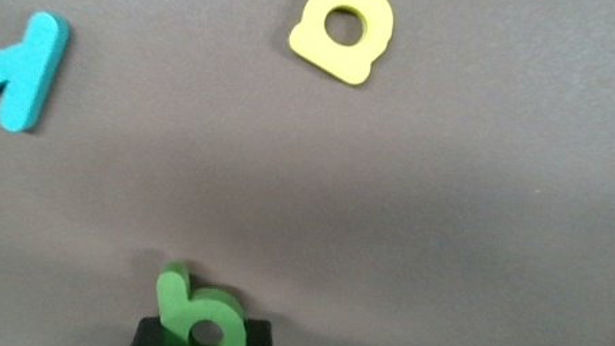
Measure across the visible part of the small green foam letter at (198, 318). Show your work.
True span ≈ 2.4 cm
Edge pixels: (161, 324), (242, 312)
Span in pixels = √((242 − 161)² + (324 − 312)²) = 82 px
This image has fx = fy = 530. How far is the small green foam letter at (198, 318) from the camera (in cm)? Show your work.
Depth = focal length × true span ÷ span in pixels = 530 × 2.4 ÷ 82 = 15.5 cm
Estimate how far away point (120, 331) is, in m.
0.170
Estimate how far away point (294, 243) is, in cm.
16.3
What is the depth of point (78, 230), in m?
0.164
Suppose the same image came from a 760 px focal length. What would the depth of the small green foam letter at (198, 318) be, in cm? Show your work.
Depth = focal length × true span ÷ span in pixels = 760 × 2.4 ÷ 82 = 22.2 cm
